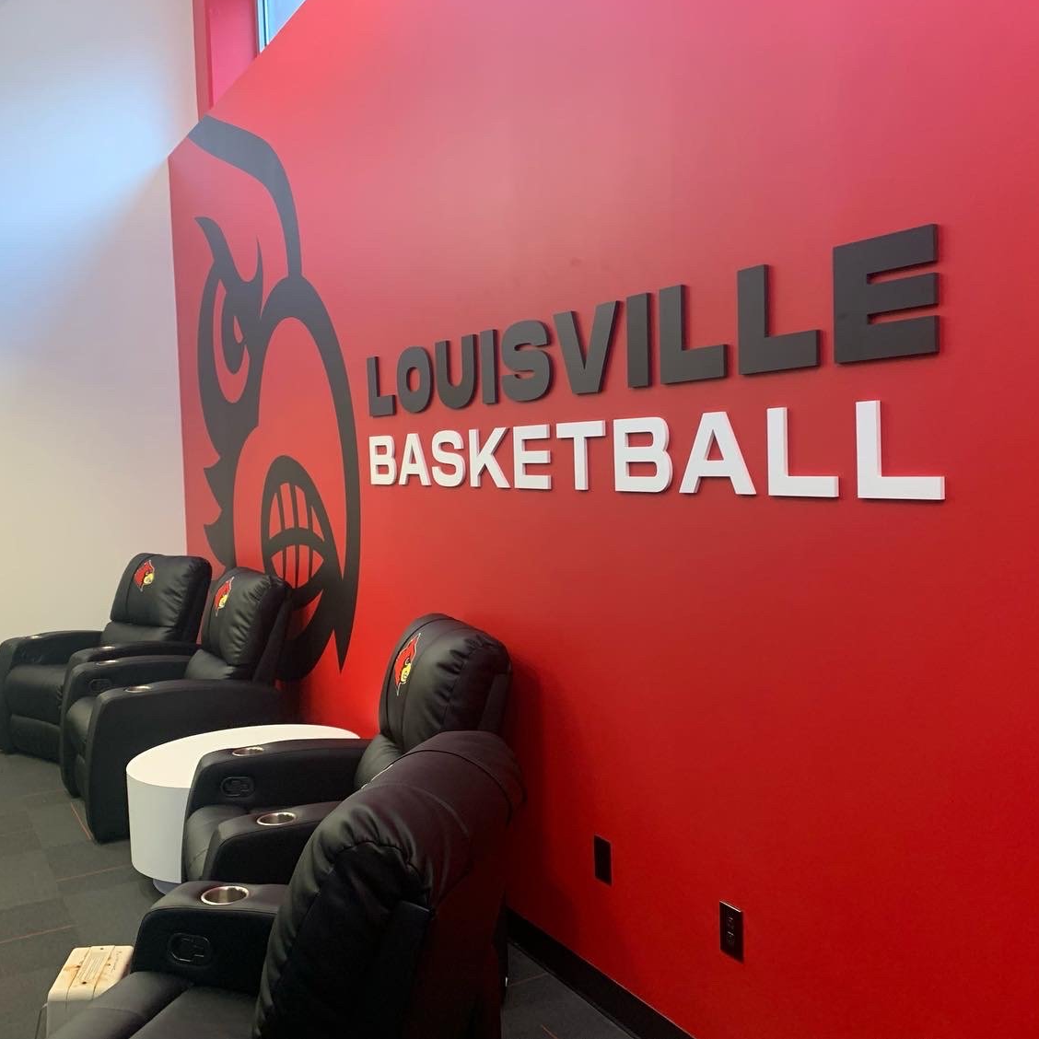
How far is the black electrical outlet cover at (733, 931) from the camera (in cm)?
216.8
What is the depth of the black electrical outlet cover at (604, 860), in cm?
255.7
